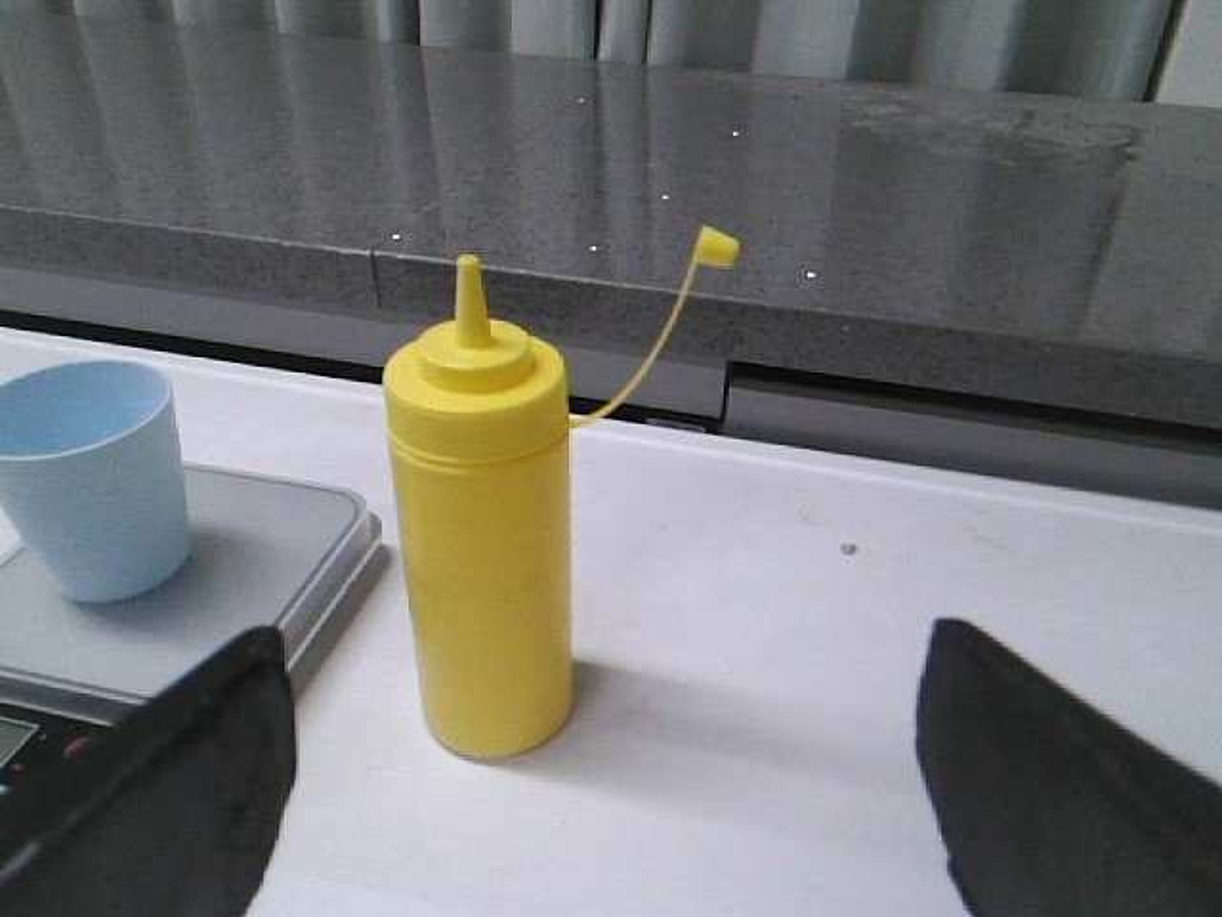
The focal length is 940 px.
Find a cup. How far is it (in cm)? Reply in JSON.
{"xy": [90, 459], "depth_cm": 35.3}
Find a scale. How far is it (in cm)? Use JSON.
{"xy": [287, 553], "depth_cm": 43.0}
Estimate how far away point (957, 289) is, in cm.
55.0
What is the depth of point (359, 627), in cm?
44.2
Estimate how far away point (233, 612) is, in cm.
39.7
